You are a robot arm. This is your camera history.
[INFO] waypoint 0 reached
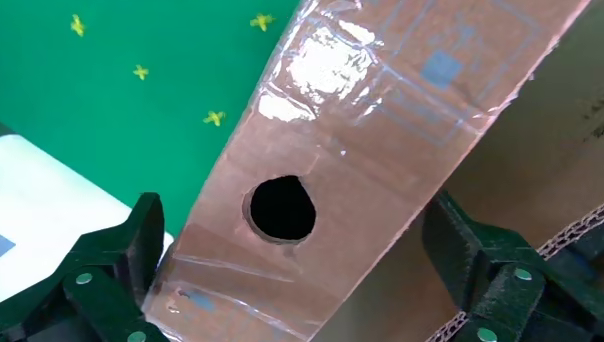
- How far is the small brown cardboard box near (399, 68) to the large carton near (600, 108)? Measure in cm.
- 11.0 centimeters
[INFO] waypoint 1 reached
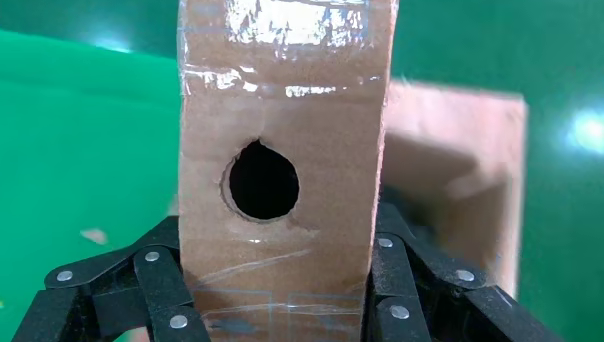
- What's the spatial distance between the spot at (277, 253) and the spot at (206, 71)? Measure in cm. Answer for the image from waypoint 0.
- 24.3 centimeters
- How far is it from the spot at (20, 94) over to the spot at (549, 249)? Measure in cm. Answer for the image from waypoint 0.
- 39.9 centimeters
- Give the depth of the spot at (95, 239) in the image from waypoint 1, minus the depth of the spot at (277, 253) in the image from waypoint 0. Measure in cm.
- 41.7 centimeters
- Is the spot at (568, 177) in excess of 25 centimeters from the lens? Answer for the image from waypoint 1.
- Yes
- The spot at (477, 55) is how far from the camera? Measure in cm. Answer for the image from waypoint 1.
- 55.9 centimeters
